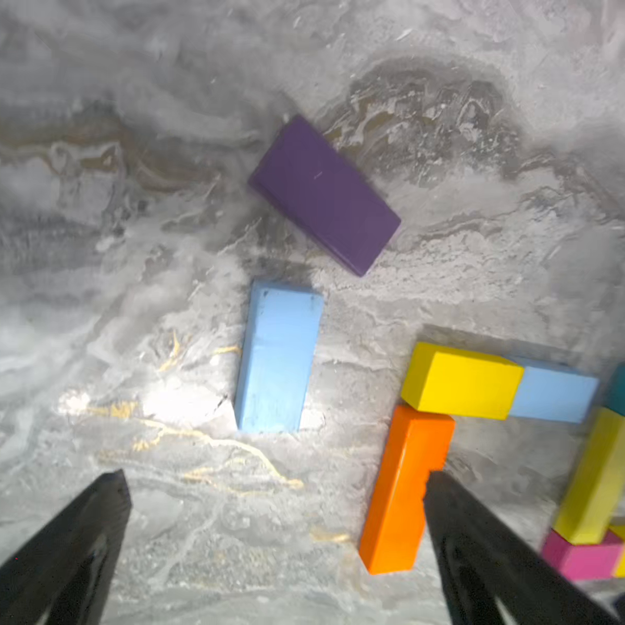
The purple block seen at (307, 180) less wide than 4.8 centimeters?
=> yes
